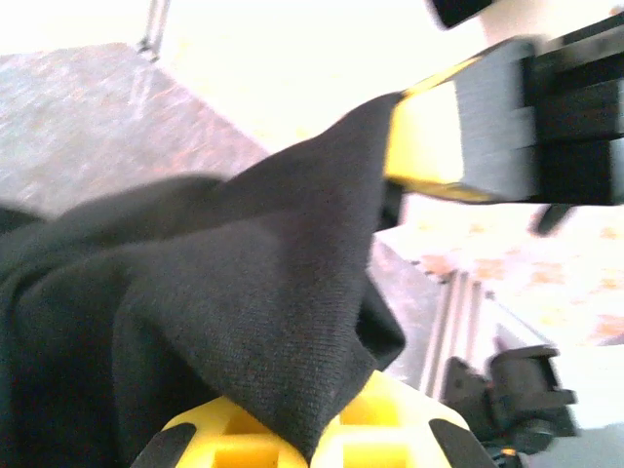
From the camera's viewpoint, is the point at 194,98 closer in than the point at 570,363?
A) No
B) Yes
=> A
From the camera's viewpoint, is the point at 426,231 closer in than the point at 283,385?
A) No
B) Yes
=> A
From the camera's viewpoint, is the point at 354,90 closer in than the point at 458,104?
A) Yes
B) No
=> B
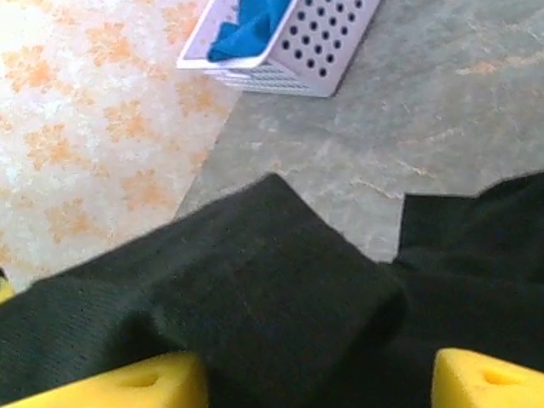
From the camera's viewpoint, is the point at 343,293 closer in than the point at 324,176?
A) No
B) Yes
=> B
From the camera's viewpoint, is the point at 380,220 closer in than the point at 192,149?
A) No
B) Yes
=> B
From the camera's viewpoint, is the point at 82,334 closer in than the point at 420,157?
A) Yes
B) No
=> A
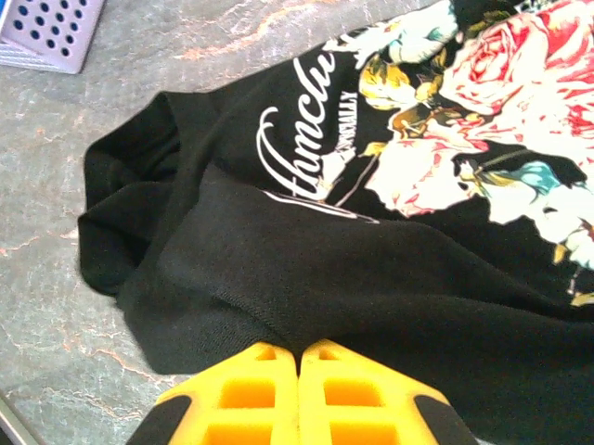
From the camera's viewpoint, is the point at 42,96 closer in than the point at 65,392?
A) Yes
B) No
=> B
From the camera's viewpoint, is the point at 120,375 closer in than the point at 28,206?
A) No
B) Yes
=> B
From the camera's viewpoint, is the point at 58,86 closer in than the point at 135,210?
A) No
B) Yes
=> A
